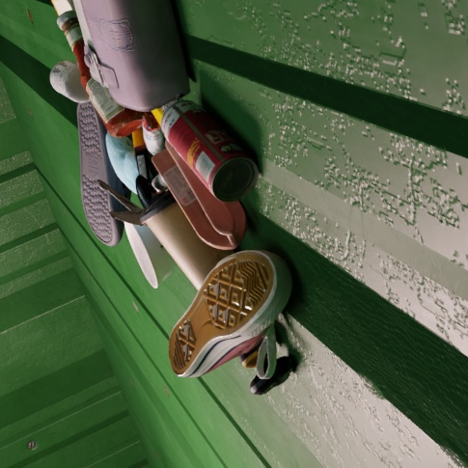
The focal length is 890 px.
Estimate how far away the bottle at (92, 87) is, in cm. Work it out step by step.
Opposite edges: (52, 0), (140, 127)
Actual size across the line of sight: about 22.8 cm
Apparent size = sqrt((140 - 52)^2 + (127 - 0)^2) = 155 px
Distance = focal length * actual size / apparent size = 890 * 22.8 / 155 = 130.9 cm
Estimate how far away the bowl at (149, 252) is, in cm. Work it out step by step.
Opposite edges: (126, 223), (164, 279)
Actual size across the line of sight: about 10.5 cm
Apparent size = sqrt((164 - 126)^2 + (279 - 223)^2) = 68 px
Distance = focal length * actual size / apparent size = 890 * 10.5 / 68 = 137.4 cm
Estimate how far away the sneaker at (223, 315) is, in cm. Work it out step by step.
Opposite edges: (261, 250), (261, 379)
Actual size across the line of sight: about 14.5 cm
Apparent size = 379 - 250 = 129 px
Distance = focal length * actual size / apparent size = 890 * 14.5 / 129 = 100.0 cm
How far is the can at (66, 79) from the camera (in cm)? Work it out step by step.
Opposite edges: (63, 60), (76, 103)
Actual size across the line of sight: about 7.2 cm
Apparent size = sqrt((76 - 63)^2 + (103 - 60)^2) = 45 px
Distance = focal length * actual size / apparent size = 890 * 7.2 / 45 = 142.4 cm
